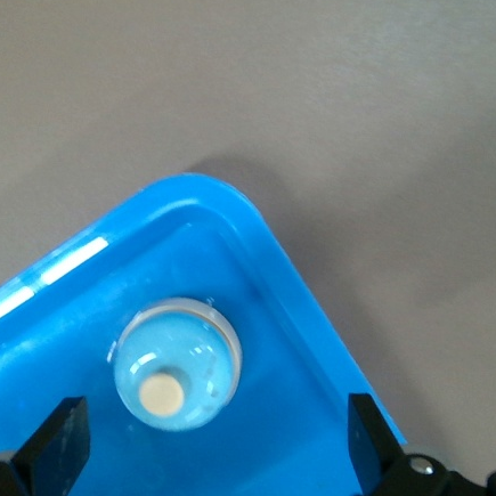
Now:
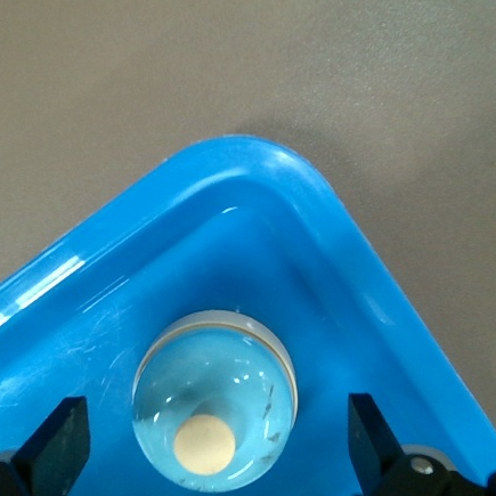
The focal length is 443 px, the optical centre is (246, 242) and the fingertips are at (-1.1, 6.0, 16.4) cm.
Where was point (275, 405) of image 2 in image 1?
[215, 370]
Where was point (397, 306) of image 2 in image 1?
[308, 307]
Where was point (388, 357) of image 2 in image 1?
[301, 342]
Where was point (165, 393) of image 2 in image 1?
[138, 359]
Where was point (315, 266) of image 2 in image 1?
[251, 270]
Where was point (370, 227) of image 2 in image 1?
[293, 240]
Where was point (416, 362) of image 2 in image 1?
[320, 347]
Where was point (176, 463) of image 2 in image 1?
[142, 408]
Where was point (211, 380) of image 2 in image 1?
[170, 350]
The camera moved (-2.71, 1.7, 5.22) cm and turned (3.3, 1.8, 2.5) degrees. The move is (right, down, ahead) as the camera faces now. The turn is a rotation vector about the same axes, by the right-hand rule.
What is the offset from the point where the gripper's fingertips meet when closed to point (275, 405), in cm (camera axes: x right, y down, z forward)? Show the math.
In image 1: (215, 370)
Lens distortion: small
Corrected for the turn = (215, 370) rotated by (-3.3, -1.8, -2.5) degrees = (207, 400)
Disparity in x = 207 - 275 = -68 px
Pixels from centre = 207 - 246 = -39 px
Depth = (focal length * move right - pixels from centre * move ahead) / disparity = (443 * (-2.71) - (-39) * 5.22) / (-68) = (-1200.53 - (-203.58)) / (-68) = -996.95 / (-68) = 14.7 cm
Right of the camera = (x - centre x) * depth / focal length = (275 - 246) * 14.7 / 443 = 1.0 cm
Down from the camera = (y - centre y) * depth / focal length = (405 - 242) * 14.7 / 443 = 5.4 cm
Offset = (right, down, depth) - fingertips = (1.0, 5.4, 14.7) - (-1.1, 6.0, 16.4) = (2.1, -0.6, -1.7) cm
If I closed now, would that point be between the fingertips? maybe
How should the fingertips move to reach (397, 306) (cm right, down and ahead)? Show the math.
In image 1: (308, 307)
Lens distortion: small
Corrected for the turn = (308, 307) rotated by (-3.3, -1.8, -2.5) degrees = (298, 331)
Disparity in x = 298 - 397 = -99 px
Pixels from centre = 298 - 246 = 52 px
Depth = (focal length * move right - pixels from centre * move ahead) / disparity = (443 * (-2.71) - 52 * 5.22) / (-99) = (-1200.53 - 271.44) / (-99) = -1471.97 / (-99) = 14.9 cm
Right of the camera = (x - centre x) * depth / focal length = (397 - 246) * 14.9 / 443 = 5.1 cm
Down from the camera = (y - centre y) * depth / focal length = (306 - 242) * 14.9 / 443 = 2.2 cm
Offset = (right, down, depth) - fingertips = (5.1, 2.2, 14.9) - (-1.1, 6.0, 16.4) = (6.2, -3.8, -1.5) cm
If I closed now, would that point be between the fingertips? no
